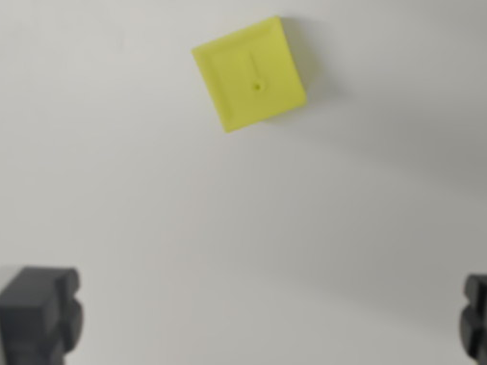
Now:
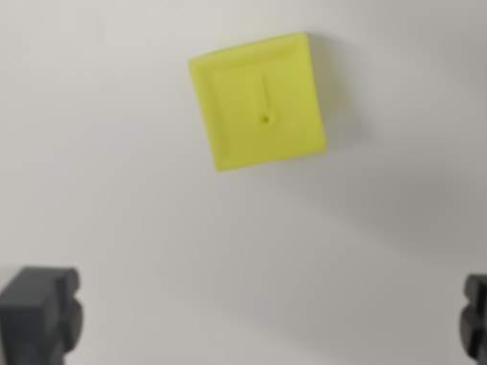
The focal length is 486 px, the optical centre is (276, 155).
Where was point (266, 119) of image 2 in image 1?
[257, 87]
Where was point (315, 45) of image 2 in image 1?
[287, 25]
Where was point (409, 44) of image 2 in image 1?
[365, 14]
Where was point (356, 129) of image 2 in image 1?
[334, 89]
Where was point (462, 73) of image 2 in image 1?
[412, 31]
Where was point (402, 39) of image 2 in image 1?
[359, 10]
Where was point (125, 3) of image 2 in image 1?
[137, 16]
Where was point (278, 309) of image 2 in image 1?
[294, 248]
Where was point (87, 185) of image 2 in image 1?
[126, 167]
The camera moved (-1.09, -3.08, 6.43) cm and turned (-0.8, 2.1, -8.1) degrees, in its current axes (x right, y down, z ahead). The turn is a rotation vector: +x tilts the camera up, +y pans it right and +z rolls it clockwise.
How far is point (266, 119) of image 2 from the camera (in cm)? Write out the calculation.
In image 1: (257, 87)
Lens distortion: small
Corrected for the turn = (257, 87) rotated by (0.8, -2.1, 8.1) degrees = (249, 77)
Shift in y = 77 - 119 = -42 px
Pixels from centre = 77 - 155 = -78 px
Depth = (focal length * move down - pixels from centre * move ahead) / shift = (486 * (-3.08) - (-78) * 6.43) / (-42) = (-1496.88 - (-501.54)) / (-42) = -995.34 / (-42) = 23.7 cm
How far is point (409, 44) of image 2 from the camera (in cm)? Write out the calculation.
In image 1: (365, 14)
Lens distortion: small
Corrected for the turn = (365, 14) rotated by (0.8, -2.1, 8.1) degrees = (366, 20)
Shift in x = 366 - 409 = -43 px
Pixels from centre = 366 - 276 = 90 px
Depth = (focal length * move right - pixels from centre * move ahead) / shift = (486 * (-1.09) - 90 * 6.43) / (-43) = (-529.74 - 578.7) / (-43) = -1108.44 / (-43) = 25.8 cm
